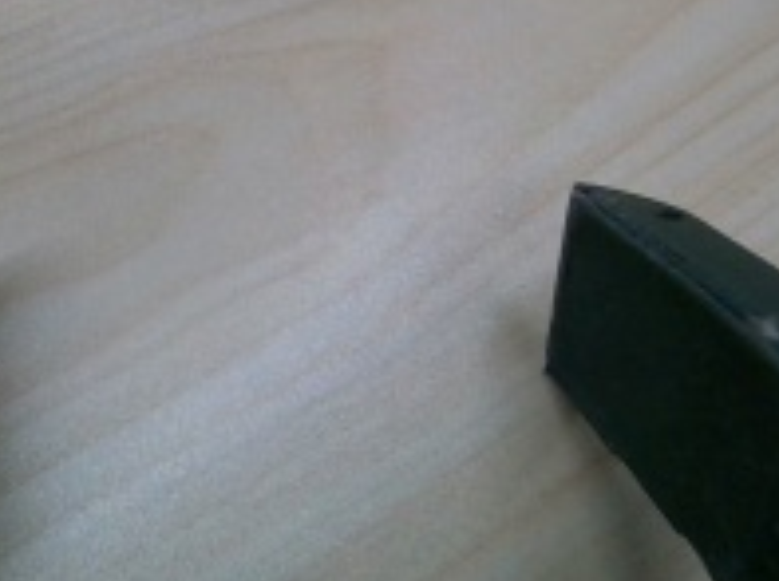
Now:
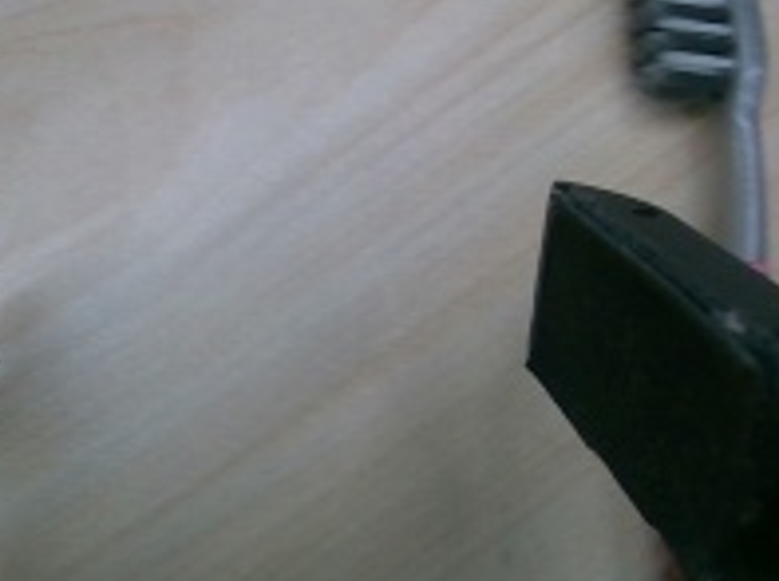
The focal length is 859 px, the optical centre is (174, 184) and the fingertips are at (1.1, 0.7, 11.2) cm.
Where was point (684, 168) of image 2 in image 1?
out of view
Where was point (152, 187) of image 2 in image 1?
[354, 216]
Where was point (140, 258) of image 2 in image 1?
[342, 292]
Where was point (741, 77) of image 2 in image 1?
out of view
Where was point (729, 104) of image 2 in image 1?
out of view
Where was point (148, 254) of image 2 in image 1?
[351, 287]
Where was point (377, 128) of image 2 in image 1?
[609, 160]
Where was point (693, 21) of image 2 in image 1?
out of view
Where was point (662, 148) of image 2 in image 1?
out of view
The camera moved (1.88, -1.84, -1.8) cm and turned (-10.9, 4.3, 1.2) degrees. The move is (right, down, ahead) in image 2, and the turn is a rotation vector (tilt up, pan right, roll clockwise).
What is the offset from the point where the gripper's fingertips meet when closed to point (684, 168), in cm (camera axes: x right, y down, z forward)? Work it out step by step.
In image 1: out of view, so can't triangulate
Depth by eye ≈ 14.0 cm
Right of the camera = (x − centre x) × depth / focal length = (684 − 174) × 14.0 / 859 = 8.3 cm
Down from the camera = (y − centre y) × depth / focal length = (168 − 184) × 14.0 / 859 = -0.3 cm
Offset = (right, down, depth) − fingertips = (8.3, -0.3, 14.0) − (1.1, 0.7, 11.2) = (7.2, -1.0, 2.8) cm
Between the fingers? no
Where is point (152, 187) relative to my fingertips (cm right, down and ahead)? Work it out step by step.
In image 1: (354, 216)
Lens distortion: small
Corrected for the turn = (354, 216) rotated by (10.9, -4.3, -1.2) degrees = (288, 49)
Disparity in y = 49 − 187 = -138 px
Pixels from centre = 49 − 184 = -135 px
Depth = (focal length × move down − pixels from centre × move ahead) / disparity = (859 × (-1.84) − (-135) × (-1.8)) / (-138) = (-1580.56 − 243) / (-138) = -1823.56 / (-138) = 13.2 cm
Right of the camera = (x − centre x) × depth / focal length = (152 − 174) × 13.2 / 859 = -0.3 cm
Down from the camera = (y − centre y) × depth / focal length = (187 − 184) × 13.2 / 859 = 0.0 cm
Offset = (right, down, depth) − fingertips = (-0.3, 0.0, 13.2) − (1.1, 0.7, 11.2) = (-1.4, -0.7, 2.0) cm
Between the fingers? no
